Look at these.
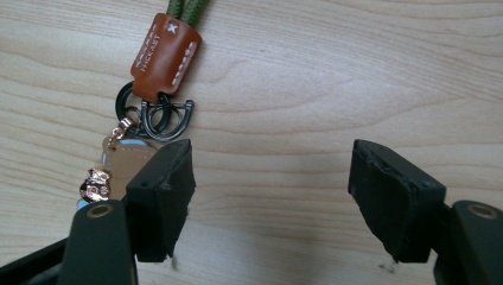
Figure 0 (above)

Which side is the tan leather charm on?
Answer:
Left.
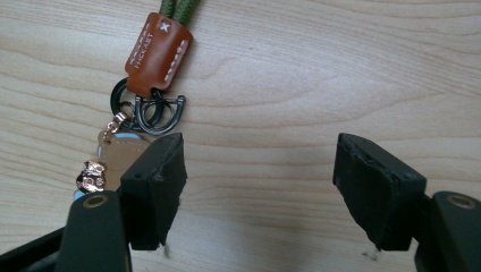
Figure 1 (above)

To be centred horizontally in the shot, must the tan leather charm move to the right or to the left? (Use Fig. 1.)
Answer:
Right.
